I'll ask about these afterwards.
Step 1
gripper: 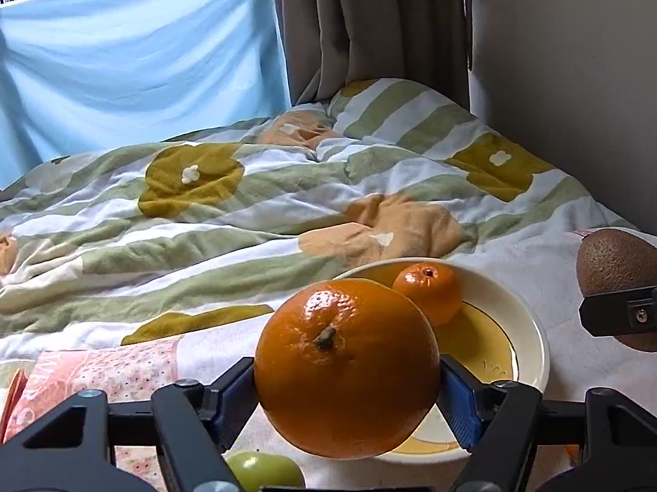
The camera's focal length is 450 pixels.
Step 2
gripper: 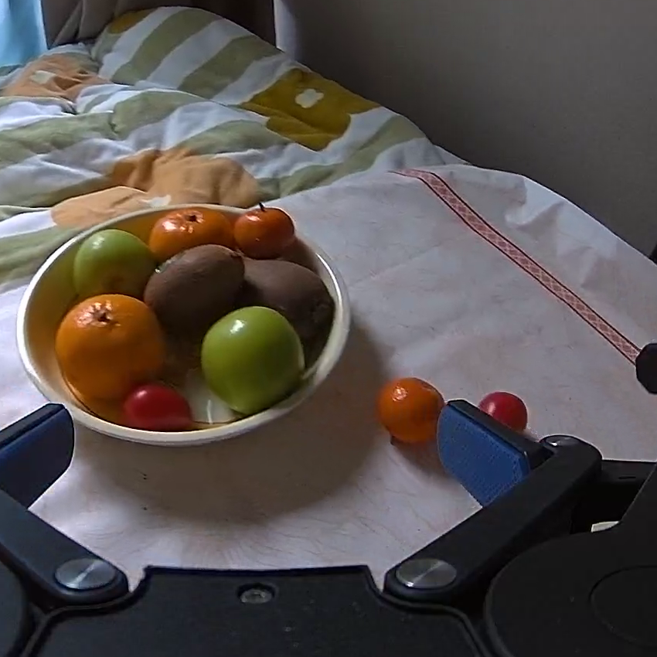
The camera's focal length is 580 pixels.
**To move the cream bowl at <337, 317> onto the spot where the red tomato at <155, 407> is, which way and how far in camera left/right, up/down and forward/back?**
left 9.9 centimeters, down 4.2 centimeters, back 4.9 centimeters

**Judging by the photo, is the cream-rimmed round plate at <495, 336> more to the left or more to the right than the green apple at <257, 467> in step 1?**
right

